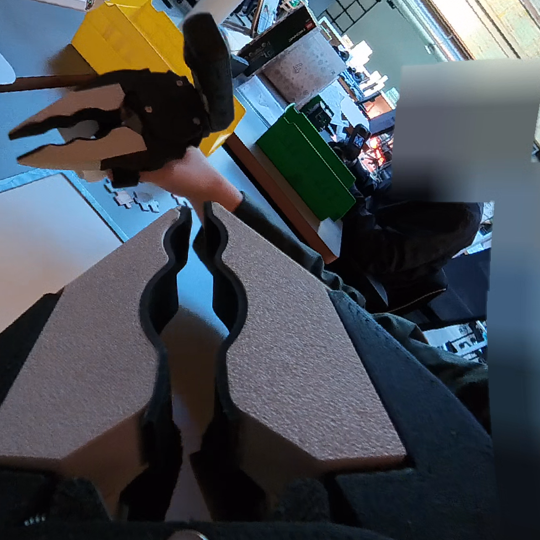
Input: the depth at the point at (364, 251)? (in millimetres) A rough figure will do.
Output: 1394
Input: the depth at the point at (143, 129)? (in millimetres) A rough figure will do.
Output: 371
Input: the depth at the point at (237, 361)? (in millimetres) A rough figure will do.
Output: 81
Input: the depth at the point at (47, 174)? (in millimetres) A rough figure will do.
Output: 459
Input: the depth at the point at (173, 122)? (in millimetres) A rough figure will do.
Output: 375
